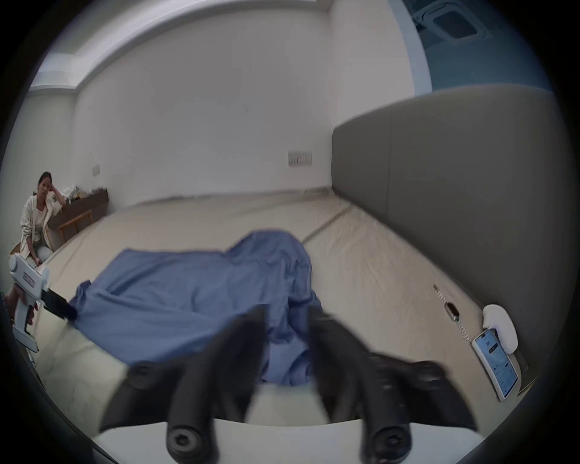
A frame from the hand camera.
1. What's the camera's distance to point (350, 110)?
Approx. 88.7 centimeters
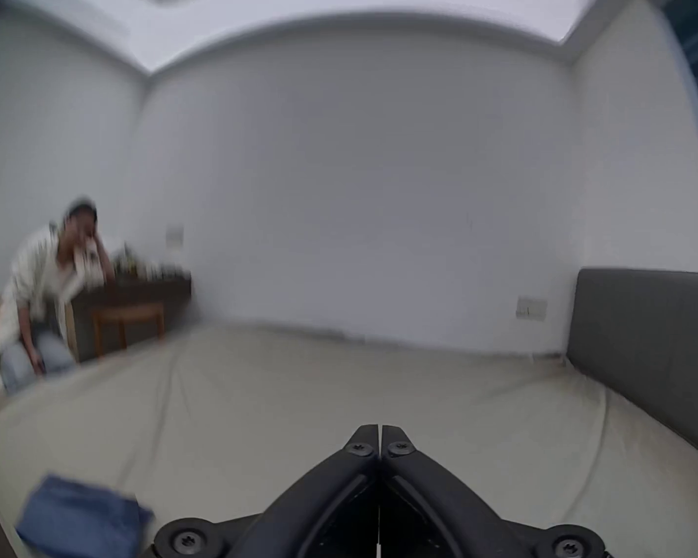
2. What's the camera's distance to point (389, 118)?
Approx. 136.7 centimeters
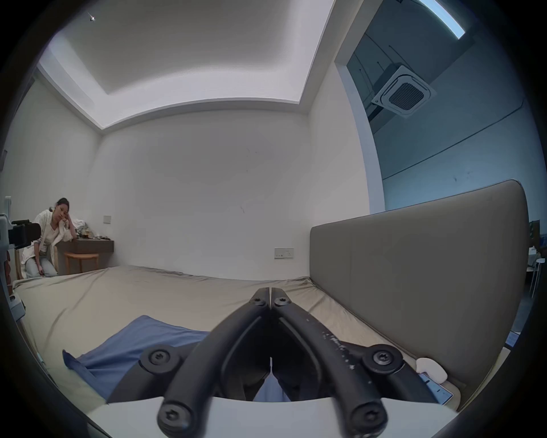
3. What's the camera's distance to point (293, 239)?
Approx. 151.8 centimeters
